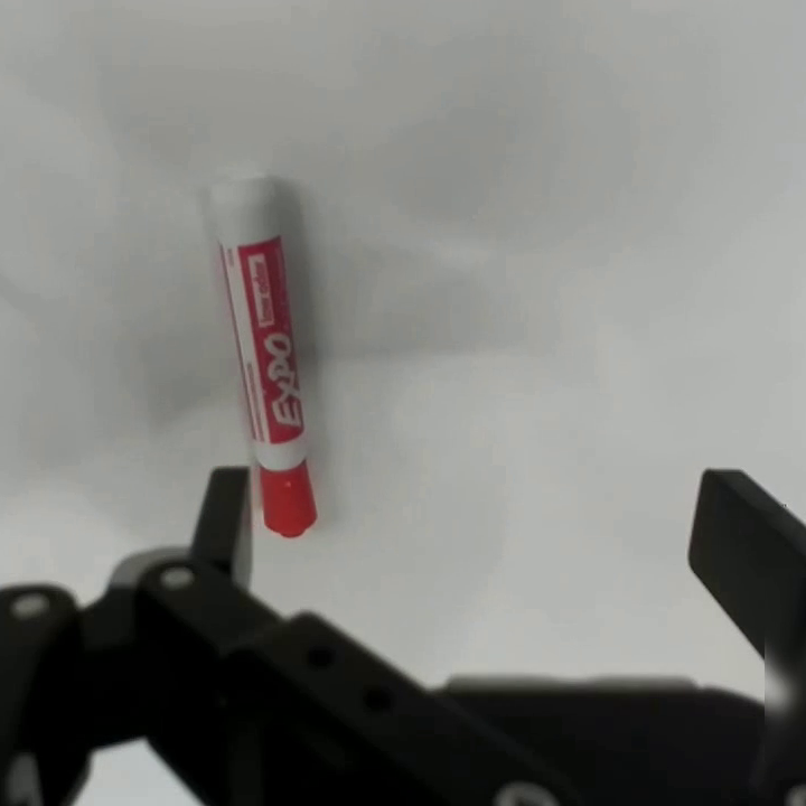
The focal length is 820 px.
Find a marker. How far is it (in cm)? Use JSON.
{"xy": [242, 197], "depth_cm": 24.6}
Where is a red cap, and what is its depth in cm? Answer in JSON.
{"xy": [287, 490], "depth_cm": 27.8}
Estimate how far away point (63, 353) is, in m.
0.271
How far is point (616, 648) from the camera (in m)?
0.344
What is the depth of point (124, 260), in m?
0.259
